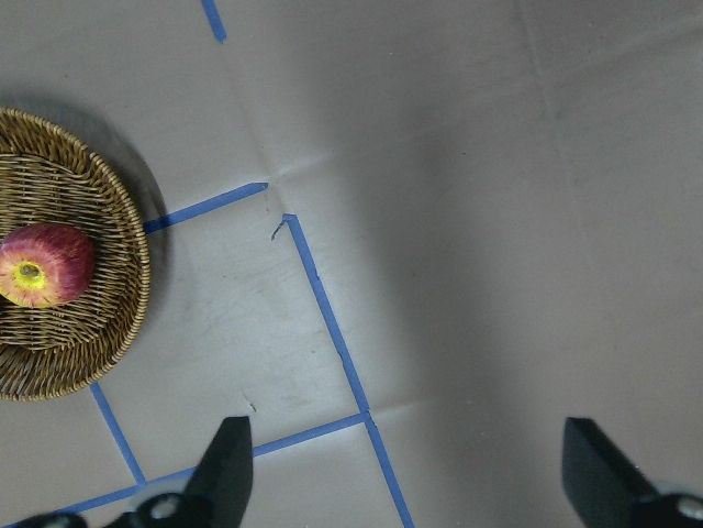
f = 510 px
sensor-to-surface at (344, 362) distance ... 47 cm
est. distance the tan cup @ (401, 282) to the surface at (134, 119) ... not found
basket position in the image ... (110, 331)
Distance (the apple @ (44, 265), the surface at (354, 320)) ... 25 cm
